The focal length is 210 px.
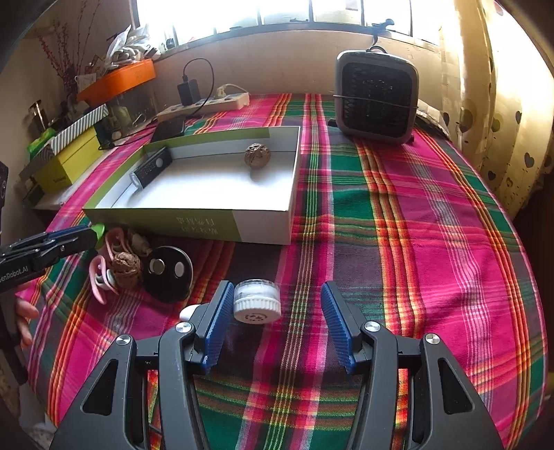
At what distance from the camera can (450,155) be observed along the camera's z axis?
246 mm

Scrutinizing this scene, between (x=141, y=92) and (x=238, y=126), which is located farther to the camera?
(x=141, y=92)

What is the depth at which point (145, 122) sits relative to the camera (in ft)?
1.72

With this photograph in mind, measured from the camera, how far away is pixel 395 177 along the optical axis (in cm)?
20.9

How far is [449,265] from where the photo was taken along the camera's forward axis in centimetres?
13.0

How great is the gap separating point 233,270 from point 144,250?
0.08 metres

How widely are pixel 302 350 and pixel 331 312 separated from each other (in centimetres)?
3.6

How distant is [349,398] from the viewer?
86 millimetres

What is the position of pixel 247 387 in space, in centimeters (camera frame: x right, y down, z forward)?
(-1.6, 8.8, 9.8)

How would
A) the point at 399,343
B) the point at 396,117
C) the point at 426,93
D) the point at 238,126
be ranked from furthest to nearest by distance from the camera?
the point at 426,93 → the point at 238,126 → the point at 396,117 → the point at 399,343

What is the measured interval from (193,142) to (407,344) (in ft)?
1.00

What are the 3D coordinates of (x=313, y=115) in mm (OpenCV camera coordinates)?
(72, -221, 354)

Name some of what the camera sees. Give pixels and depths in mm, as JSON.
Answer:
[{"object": "small white-capped jar", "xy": [256, 300], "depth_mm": 106}, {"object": "small grey heater", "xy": [376, 95], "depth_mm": 212}]

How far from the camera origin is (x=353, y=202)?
185 mm

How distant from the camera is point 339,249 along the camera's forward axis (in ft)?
0.51

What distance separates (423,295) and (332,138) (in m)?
0.24

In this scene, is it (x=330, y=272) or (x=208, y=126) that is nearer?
(x=330, y=272)

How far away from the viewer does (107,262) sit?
0.15 m
